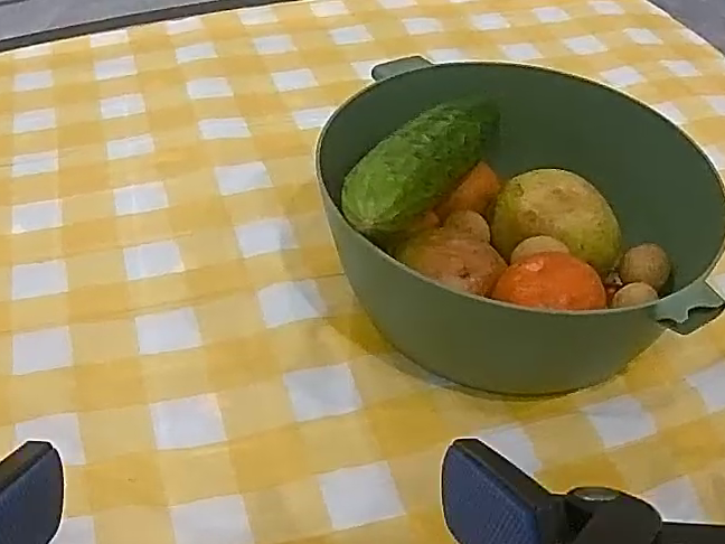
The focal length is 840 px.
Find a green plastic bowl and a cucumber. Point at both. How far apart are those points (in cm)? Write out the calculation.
Green plastic bowl: pixel (660, 184), depth ≈ 39.5 cm
Cucumber: pixel (417, 163), depth ≈ 34.6 cm
Difference across the image ≈ 14.2 cm
Depth difference = 39.5 - 34.6 = 4.9 cm
Distance = √(difference across the image² + depth difference²) = √(14.2² + 4.9²) = 15.0 cm
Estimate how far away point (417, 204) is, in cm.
33.7
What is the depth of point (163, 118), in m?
0.560
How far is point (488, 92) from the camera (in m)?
0.442
